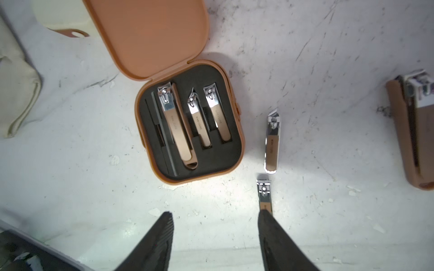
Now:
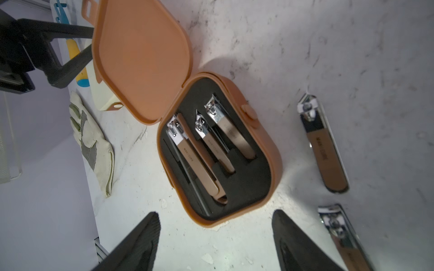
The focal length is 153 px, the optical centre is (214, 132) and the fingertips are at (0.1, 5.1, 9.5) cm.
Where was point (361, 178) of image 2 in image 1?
[282, 167]
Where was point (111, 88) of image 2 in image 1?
[93, 20]
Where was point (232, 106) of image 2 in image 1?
[229, 99]
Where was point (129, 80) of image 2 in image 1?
[122, 23]
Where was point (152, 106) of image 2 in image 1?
[143, 63]
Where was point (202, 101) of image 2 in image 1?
[202, 84]
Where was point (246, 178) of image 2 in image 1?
[219, 153]
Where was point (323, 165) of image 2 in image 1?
[268, 156]
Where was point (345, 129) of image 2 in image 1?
[285, 139]
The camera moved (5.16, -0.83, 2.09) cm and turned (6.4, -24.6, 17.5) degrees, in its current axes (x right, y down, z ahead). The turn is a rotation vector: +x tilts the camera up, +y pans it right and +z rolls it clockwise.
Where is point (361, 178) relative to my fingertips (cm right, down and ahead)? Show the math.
Match in image 1: (282, 167)
Lens distortion: small
Corrected for the turn = (282, 167) rotated by (-6.4, 24.6, -17.5) degrees = (407, 159)
Parallax in x = 407 - 361 = 46 px
Pixels from centre = 407 - 214 = 193 px
Depth = (focal length * move right - pixels from centre * move ahead) / parallax = (153 * 5.16 - 193 * 2.09) / 46 = (789.48 - 403.37) / 46 = 386.11 / 46 = 8.4 cm
Right of the camera = (x - centre x) * depth / focal length = (361 - 214) * 8.4 / 153 = 8.1 cm
Down from the camera = (y - centre y) * depth / focal length = (178 - 132) * 8.4 / 153 = 2.5 cm
Offset = (right, down, depth) - fingertips = (8.1, 2.5, 8.4) - (0.1, 5.1, 9.5) = (8.0, -2.6, -1.1) cm
Between the fingers? no
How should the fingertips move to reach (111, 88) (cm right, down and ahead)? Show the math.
Match in image 1: (93, 20)
Lens distortion: small
Corrected for the turn = (93, 20) rotated by (-6.4, 24.6, -17.5) degrees = (162, 86)
Parallax in x = 162 - 111 = 51 px
Pixels from centre = 162 - 214 = -52 px
Depth = (focal length * move right - pixels from centre * move ahead) / parallax = (153 * 5.16 - (-52) * 2.09) / 51 = (789.48 - (-108.68)) / 51 = 898.16 / 51 = 17.6 cm
Right of the camera: about -11.9 cm
Down from the camera: about -4.8 cm
Offset = (right, down, depth) - fingertips = (-11.9, -4.8, 17.6) - (0.1, 5.1, 9.5) = (-12.0, -9.9, 8.1) cm
Between the fingers? no
